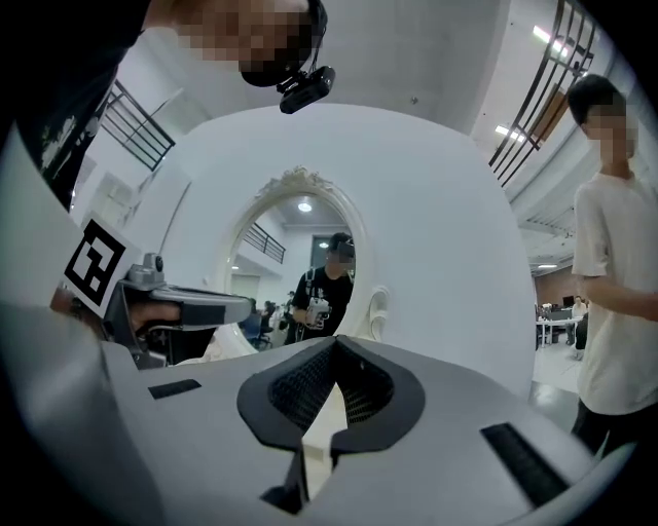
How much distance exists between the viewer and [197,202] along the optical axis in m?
0.646

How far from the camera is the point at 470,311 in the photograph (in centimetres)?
32.8

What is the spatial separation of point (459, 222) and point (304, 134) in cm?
81.2

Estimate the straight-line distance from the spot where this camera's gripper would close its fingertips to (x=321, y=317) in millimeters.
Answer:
323

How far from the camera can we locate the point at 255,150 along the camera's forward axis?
69.9cm

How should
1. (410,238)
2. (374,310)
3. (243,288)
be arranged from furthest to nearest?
1. (243,288)
2. (410,238)
3. (374,310)

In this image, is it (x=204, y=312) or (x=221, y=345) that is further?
(x=221, y=345)

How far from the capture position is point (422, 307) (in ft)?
1.147

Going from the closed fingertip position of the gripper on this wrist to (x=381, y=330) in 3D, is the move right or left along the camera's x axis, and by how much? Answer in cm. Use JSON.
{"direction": "right", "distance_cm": 12.5}

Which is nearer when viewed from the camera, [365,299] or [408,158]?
[365,299]

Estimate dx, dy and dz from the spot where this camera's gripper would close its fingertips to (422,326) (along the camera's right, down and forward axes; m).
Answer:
(0.228, 0.107, 0.229)

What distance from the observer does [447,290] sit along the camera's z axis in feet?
1.162

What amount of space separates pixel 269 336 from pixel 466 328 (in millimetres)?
556

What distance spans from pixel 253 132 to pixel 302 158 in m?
0.665

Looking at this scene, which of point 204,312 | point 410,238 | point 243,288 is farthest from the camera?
point 243,288

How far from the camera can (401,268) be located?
387 mm

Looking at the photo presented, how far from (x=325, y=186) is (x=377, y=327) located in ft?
1.466

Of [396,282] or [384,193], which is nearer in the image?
[396,282]

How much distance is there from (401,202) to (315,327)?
0.456 m

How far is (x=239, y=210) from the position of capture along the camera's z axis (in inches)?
21.36

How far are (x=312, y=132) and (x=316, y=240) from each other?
635 millimetres

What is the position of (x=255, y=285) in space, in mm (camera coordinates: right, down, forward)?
(-252, 78, 476)

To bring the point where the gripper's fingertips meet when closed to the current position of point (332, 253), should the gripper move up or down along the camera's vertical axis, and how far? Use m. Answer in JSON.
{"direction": "up", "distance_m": 0.077}

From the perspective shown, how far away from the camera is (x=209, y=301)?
4.65 inches

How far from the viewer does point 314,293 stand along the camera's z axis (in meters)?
0.438

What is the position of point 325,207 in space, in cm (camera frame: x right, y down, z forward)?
(-2.4, -18.6, 51.3)

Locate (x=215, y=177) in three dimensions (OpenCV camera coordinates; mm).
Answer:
(-664, -478, 694)
